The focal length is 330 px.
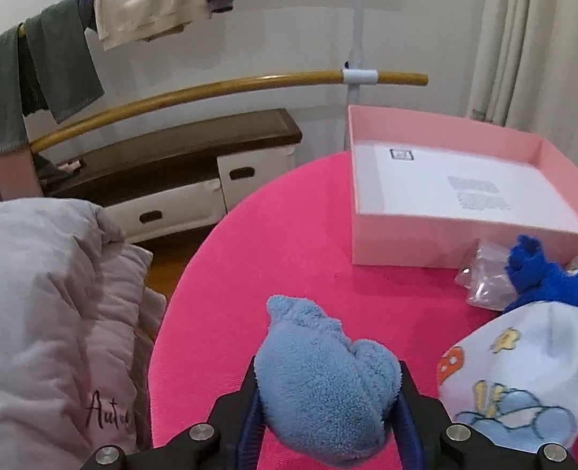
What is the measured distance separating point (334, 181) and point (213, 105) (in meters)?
1.465

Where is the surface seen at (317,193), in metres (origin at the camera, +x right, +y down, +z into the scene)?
(0.032, -0.048, 0.387)

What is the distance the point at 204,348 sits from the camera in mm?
228

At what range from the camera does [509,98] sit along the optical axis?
1387 mm

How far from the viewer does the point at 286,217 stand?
349 millimetres

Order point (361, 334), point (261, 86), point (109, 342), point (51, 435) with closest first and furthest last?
point (361, 334) < point (51, 435) < point (109, 342) < point (261, 86)

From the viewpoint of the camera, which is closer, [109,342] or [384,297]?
[384,297]

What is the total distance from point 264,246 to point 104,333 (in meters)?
0.364

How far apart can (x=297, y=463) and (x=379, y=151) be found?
40.7cm

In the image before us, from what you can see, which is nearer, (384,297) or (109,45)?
(384,297)

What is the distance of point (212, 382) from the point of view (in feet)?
0.677

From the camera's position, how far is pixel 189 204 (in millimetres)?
1513

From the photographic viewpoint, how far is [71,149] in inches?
60.87

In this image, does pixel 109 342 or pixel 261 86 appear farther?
pixel 261 86

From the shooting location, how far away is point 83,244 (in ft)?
1.666

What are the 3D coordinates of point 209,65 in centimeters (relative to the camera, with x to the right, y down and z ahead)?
(-41.5, -86.5, 153.8)

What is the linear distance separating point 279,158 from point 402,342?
1.380 meters

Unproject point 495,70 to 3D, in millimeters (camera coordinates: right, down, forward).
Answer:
(1030, -908, 1379)

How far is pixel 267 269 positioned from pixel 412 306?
0.125 metres

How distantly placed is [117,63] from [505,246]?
5.552 feet

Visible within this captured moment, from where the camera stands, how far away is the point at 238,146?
4.723ft

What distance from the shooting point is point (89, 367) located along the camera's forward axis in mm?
431

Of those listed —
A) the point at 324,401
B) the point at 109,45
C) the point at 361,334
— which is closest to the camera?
the point at 324,401
